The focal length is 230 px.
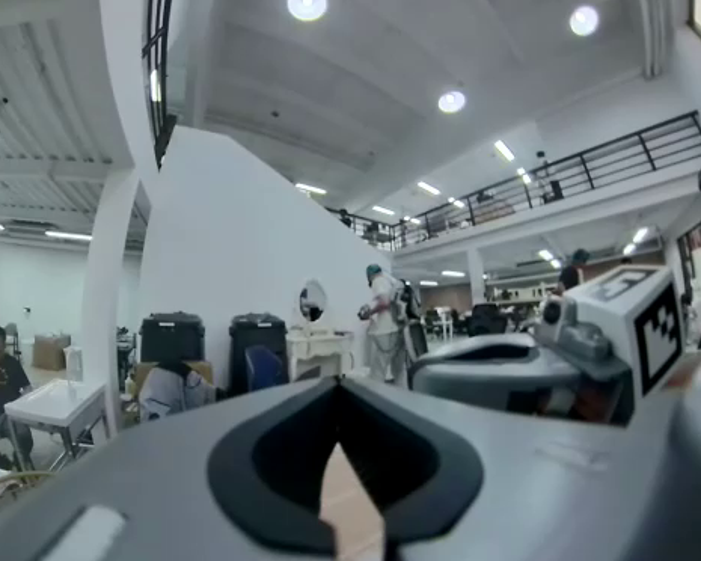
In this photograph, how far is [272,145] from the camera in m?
6.28

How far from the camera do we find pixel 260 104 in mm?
4754

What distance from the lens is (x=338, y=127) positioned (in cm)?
594.3

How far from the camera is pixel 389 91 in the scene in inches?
185.91

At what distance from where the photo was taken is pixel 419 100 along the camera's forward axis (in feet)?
16.25

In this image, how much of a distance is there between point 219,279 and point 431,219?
617.2 cm

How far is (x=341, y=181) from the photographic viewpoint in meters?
8.59

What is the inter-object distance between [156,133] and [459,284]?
10.06 metres

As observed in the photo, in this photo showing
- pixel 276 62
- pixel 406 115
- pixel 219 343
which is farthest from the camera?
pixel 406 115

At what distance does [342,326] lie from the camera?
386.7 centimetres

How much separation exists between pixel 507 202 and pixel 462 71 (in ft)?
11.13

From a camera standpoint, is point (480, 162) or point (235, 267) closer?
point (235, 267)

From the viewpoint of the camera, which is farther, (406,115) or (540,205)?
(406,115)

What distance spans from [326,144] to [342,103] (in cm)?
162.8

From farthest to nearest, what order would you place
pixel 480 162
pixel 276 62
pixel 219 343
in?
pixel 480 162 → pixel 276 62 → pixel 219 343

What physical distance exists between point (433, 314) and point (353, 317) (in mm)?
6106

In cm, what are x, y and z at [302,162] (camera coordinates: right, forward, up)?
(-165.4, 721.2, 415.8)

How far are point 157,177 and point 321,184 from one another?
7060 mm

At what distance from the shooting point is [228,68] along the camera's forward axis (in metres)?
3.49

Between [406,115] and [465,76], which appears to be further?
[406,115]

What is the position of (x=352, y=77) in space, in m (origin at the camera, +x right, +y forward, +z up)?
(0.126, 4.320, 4.902)

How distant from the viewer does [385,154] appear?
24.166ft

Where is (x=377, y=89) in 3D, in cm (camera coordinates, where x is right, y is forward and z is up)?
(78.4, 471.1, 486.8)
